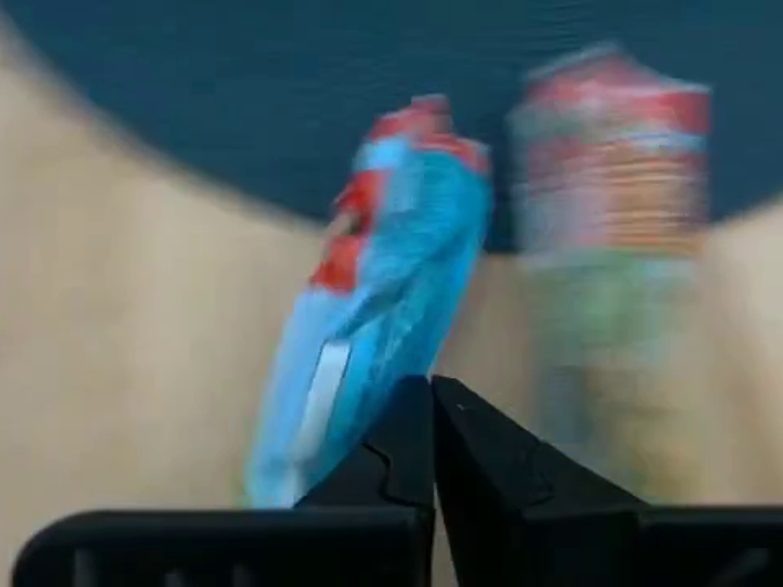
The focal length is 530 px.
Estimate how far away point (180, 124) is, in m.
0.140
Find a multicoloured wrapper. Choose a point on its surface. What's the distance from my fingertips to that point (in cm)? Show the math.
Where the fingertips would meet: at (425, 391), depth ≈ 11.0 cm
Multicoloured wrapper: at (366, 328), depth ≈ 10.2 cm
Ahead = object depth − fingertip depth = 10.2 − 11.0 = -0.8 cm
Right of the fingertips ≈ -1.2 cm
Down from the fingertips ≈ -1.3 cm
Distance = √(ahead² + right² + down²) = √((-0.8)² + (-1.2)² + (-1.3)²) = 1.9 cm
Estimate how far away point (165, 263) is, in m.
0.130
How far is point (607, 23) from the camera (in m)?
0.155
